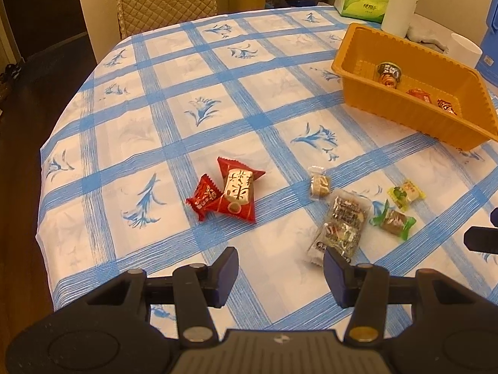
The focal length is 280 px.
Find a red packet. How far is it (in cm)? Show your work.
Location: (207, 191)
Edges: (194, 211), (213, 182)
Span in the image = √((213 − 194)² + (211 − 182)²) = 35 px
True span ≈ 3.5 cm
Distance from the camera = focal length × true span / span in the image = 280 × 3.5 / 35 = 28.0 cm
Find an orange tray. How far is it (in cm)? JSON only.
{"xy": [365, 47], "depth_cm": 47.2}
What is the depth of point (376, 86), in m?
0.331
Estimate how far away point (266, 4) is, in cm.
104.0
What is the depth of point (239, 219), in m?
0.279
